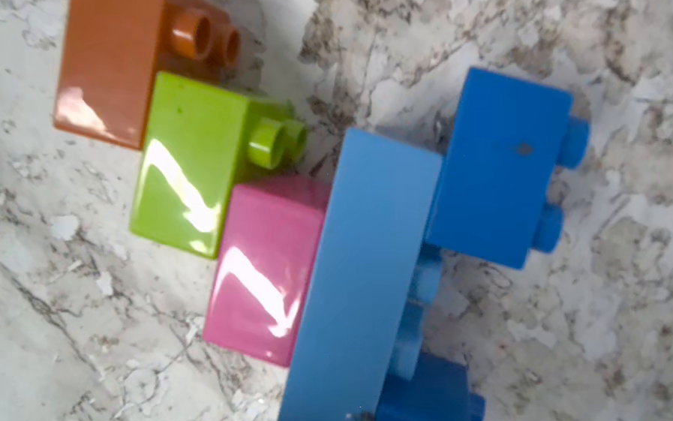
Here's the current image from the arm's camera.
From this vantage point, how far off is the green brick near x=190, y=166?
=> 0.105 meters
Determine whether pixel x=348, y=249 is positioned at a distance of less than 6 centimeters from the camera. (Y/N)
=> N
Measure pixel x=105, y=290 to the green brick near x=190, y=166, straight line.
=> 0.063 meters
